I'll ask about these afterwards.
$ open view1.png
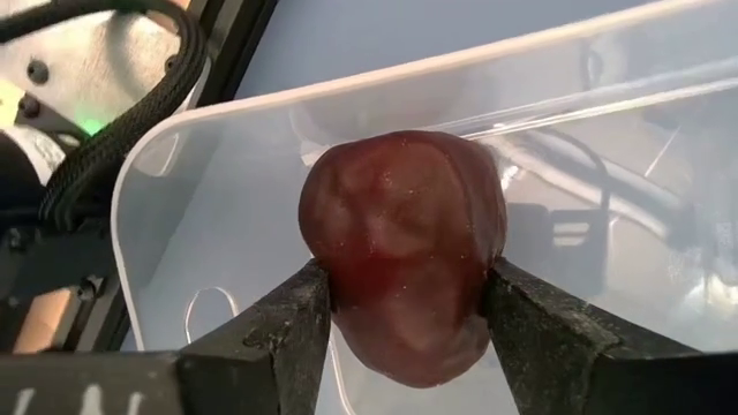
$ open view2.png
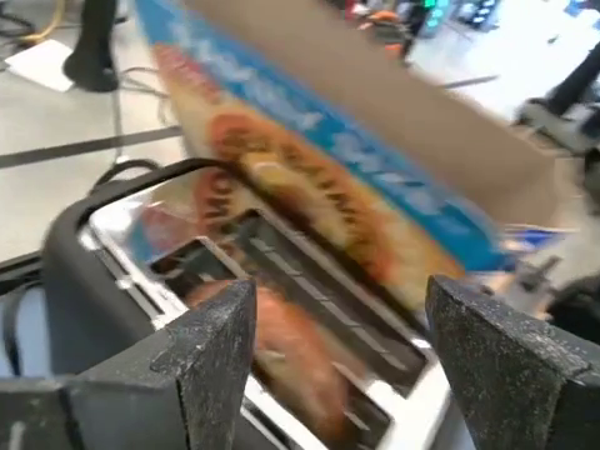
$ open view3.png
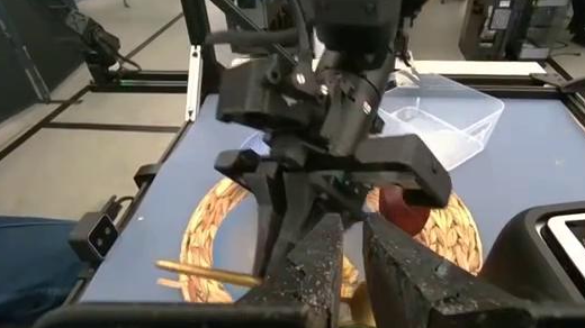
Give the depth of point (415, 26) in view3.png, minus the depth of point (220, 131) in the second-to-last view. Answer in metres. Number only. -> 3.131
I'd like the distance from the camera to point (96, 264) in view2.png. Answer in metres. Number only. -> 0.192
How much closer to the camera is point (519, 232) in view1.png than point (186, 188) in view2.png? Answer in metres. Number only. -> 0.105
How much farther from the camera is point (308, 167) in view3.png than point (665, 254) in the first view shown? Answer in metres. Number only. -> 0.113
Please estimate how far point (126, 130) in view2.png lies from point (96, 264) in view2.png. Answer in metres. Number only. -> 1.707
